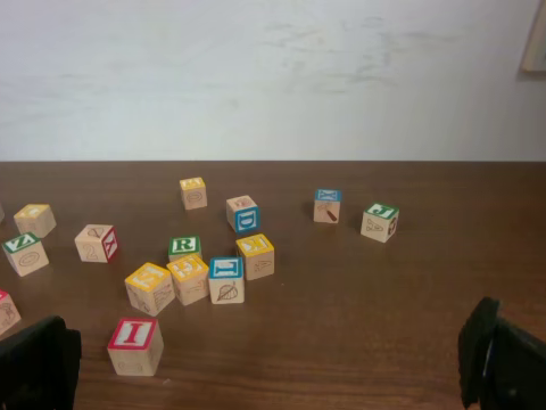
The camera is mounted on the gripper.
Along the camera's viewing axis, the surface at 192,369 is 0.280 metres out.
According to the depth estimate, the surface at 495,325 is 0.085 metres from the camera.
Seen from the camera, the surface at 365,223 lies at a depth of 0.426 metres.
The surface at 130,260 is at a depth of 0.396 metres.
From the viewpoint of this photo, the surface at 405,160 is 0.624 metres away.
